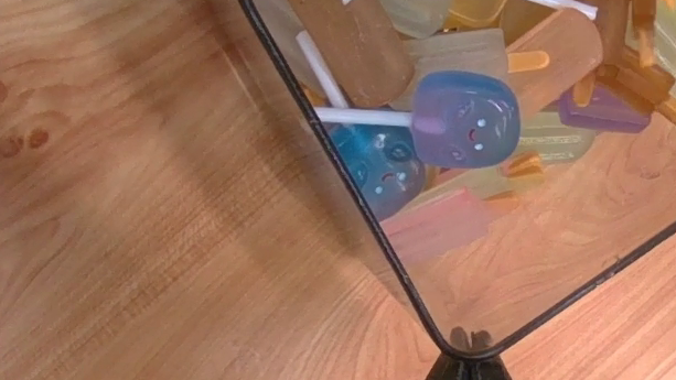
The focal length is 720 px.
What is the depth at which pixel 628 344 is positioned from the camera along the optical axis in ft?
0.679

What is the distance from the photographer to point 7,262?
0.160 meters

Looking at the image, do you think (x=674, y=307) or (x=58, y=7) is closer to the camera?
(x=58, y=7)

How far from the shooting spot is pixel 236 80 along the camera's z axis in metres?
0.163

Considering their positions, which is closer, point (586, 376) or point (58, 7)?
point (58, 7)

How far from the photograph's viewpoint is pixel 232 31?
161 mm

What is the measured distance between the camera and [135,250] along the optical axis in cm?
16.5

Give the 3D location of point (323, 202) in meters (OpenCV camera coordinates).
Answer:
(-0.003, 0.003, 0.174)

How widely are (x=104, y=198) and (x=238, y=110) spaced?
3.3 cm

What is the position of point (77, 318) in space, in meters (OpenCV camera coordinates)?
(-0.055, 0.028, 0.165)

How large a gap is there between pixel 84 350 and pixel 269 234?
47mm

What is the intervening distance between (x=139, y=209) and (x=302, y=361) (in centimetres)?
5.3

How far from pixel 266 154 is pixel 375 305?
0.047m

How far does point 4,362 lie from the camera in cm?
16.3

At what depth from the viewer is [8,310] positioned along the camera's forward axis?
162 mm

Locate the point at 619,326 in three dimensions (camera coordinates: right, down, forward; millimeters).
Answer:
(85, 41, 204)

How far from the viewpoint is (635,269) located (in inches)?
7.94

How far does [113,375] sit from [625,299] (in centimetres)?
14.1

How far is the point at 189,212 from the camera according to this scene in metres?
0.166

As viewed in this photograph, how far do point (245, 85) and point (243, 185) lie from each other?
22 millimetres
